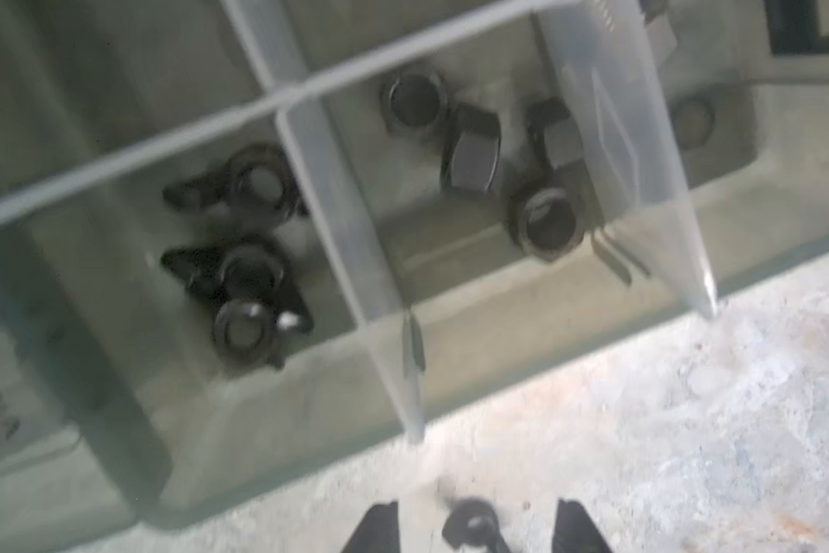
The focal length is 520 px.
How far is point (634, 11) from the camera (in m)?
0.092
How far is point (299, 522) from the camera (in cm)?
18.3
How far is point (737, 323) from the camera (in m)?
0.189
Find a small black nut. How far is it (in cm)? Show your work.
Position in the image: (551, 128)
Opposite edges: (541, 100), (565, 166)
Apparent span = sqrt((565 - 541)^2 + (166 - 100)^2) = 70 px
Actual span: about 1.9 cm
Distance = focal length * actual span / apparent span = 520 * 1.9 / 70 = 14.1 cm
